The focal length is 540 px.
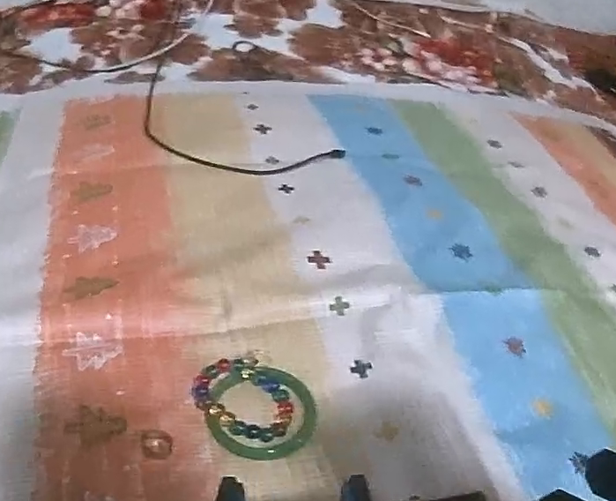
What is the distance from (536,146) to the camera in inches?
29.33

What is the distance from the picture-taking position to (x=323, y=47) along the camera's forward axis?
845 mm

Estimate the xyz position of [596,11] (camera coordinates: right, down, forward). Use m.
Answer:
(0.682, -0.614, 1.092)

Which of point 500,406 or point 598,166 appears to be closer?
point 500,406

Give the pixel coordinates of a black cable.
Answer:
[254, 172]

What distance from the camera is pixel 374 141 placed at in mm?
646

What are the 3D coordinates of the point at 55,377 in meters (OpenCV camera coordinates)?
(-0.171, 0.080, 0.331)

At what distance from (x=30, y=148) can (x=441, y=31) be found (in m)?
0.74

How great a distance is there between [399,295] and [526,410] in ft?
0.45

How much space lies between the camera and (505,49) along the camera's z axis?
3.154 feet

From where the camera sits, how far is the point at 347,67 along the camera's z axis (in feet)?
2.69

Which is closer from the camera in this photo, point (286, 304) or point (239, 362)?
point (239, 362)

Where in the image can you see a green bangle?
(260, 409)

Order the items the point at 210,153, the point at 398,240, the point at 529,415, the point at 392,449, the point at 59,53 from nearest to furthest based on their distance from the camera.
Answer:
1. the point at 392,449
2. the point at 529,415
3. the point at 398,240
4. the point at 210,153
5. the point at 59,53

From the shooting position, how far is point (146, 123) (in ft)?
1.97

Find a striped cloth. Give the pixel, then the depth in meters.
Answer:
(458, 275), 0.474 meters

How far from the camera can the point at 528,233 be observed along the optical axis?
0.56 meters

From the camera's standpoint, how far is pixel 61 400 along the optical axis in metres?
0.32

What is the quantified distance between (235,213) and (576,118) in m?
0.71

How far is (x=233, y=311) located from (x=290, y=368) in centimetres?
6.5

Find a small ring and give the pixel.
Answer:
(155, 442)
